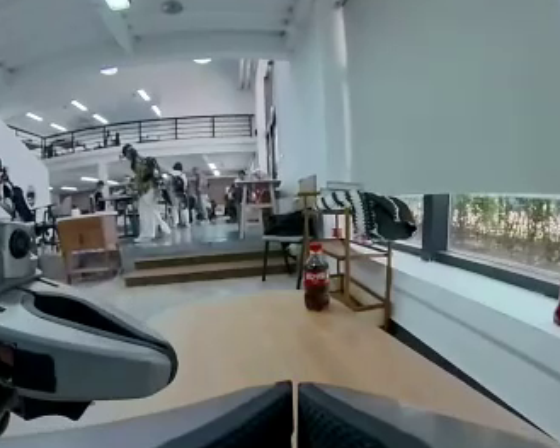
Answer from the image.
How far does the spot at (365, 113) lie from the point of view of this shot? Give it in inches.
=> 74.4 inches
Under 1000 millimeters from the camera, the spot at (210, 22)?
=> No
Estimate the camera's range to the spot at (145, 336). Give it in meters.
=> 0.129 meters
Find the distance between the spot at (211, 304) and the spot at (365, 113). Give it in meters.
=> 1.837 meters
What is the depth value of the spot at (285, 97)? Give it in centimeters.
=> 351.8 centimeters
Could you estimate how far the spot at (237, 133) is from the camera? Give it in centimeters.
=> 549.3 centimeters
